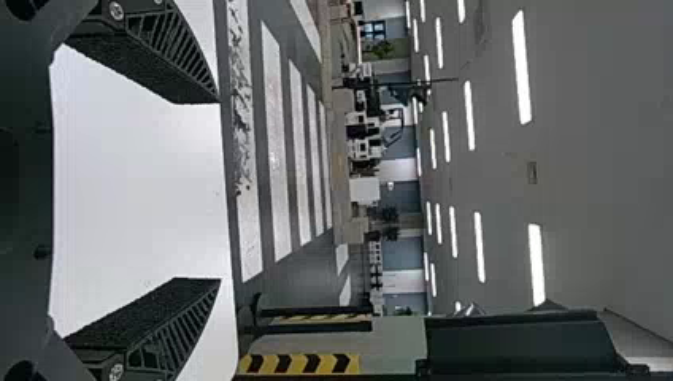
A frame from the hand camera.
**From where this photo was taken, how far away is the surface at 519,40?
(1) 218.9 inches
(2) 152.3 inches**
(2) 152.3 inches

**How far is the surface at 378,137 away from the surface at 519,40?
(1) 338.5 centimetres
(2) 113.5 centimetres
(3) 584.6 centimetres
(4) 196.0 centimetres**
(3) 584.6 centimetres

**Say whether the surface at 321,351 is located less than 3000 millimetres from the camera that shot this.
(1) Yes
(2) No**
(1) Yes

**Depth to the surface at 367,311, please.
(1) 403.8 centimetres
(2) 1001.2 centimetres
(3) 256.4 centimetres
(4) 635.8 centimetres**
(3) 256.4 centimetres

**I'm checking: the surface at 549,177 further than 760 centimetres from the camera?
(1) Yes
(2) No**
(2) No

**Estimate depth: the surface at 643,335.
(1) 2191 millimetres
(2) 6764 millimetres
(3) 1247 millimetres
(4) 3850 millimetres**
(1) 2191 millimetres

